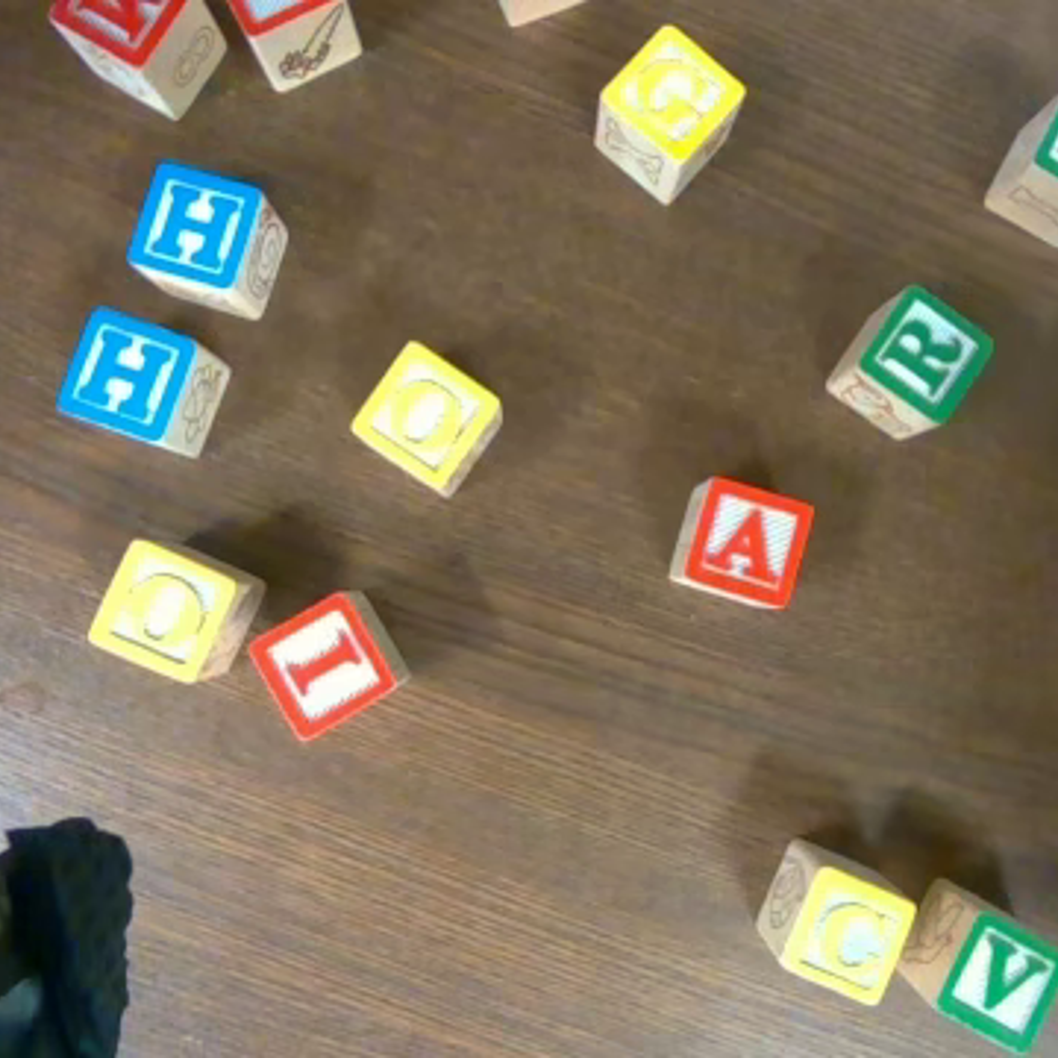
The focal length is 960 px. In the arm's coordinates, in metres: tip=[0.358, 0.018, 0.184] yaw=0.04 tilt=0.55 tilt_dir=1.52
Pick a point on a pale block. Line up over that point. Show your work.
Pale block: pixel (836, 921)
Spot straight below the gripper: (558, 701)
Offset right in the image ≈ 0.076 m
Offset up in the image ≈ -0.057 m
Image right, in the arm's axes = (cos(yaw), sin(yaw)) = (cos(0.04), sin(0.04)) = (0.999, 0.040)
Image up, in the arm's axes = (-sin(yaw), cos(yaw)) = (-0.040, 0.999)
Move = offset right · image right + offset up · image up = 0.076 · (0.999, 0.040) + (-0.057) · (-0.040, 0.999) = (0.078, -0.054) m
Target = tip + move = (0.358, 0.018) + (0.078, -0.054) = (0.436, -0.036) m
Distance to move = √(0.078² + (-0.054)²) = 0.095 m
Lined up before the move (within 0.02 m)? 0.095 ≥ 0.02, so no
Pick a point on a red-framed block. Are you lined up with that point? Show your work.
Red-framed block: pixel (333, 665)
Spot straight below the gripper: (558, 701)
Offset right in the image ≈ -0.061 m
Offset up in the image ≈ 0.011 m
Image right, in the arm's axes = (cos(yaw), sin(yaw)) = (cos(0.04), sin(0.04)) = (0.999, 0.040)
Image up, in the arm's axes = (-sin(yaw), cos(yaw)) = (-0.040, 0.999)
Move = offset right · image right + offset up · image up = -0.061 · (0.999, 0.040) + 0.011 · (-0.040, 0.999) = (-0.061, 0.009) m
Target = tip + move = (0.358, 0.018) + (-0.061, 0.009) = (0.297, 0.027) m
Distance to move = √((-0.061)² + 0.009²) = 0.062 m
Lined up (within 0.02 m)? 0.062 ≥ 0.02, so no
